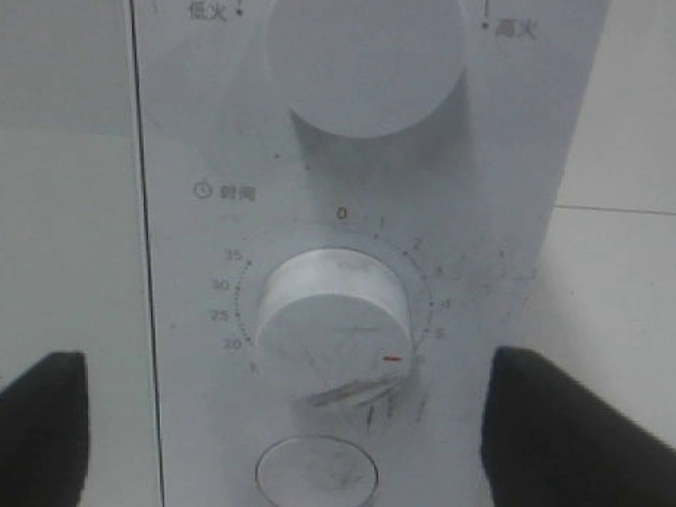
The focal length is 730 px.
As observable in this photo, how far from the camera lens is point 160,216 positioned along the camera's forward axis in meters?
0.172

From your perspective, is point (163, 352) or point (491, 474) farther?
point (163, 352)

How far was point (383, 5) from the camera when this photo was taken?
0.127 m

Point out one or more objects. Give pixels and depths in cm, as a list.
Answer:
- timer knob (335, 321): 16.8 cm
- round button (317, 479): 22.2 cm

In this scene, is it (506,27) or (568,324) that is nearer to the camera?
(506,27)

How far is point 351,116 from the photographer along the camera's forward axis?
14.0 centimetres

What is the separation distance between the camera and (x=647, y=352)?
0.362 m

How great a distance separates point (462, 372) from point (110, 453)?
107 millimetres

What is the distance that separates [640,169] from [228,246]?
0.422 m

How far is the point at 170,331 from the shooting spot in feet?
0.630

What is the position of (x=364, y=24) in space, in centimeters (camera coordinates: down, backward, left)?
(-4.1, -12.9, -0.5)

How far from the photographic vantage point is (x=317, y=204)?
0.169 meters

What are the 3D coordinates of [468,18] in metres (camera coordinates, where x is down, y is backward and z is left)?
(-0.046, -0.145, -0.026)

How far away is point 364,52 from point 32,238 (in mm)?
97

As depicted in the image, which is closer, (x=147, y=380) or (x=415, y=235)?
(x=415, y=235)

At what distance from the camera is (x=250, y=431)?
0.212 m

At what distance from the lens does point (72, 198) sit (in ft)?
0.557

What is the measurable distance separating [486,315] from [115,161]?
9.8 cm
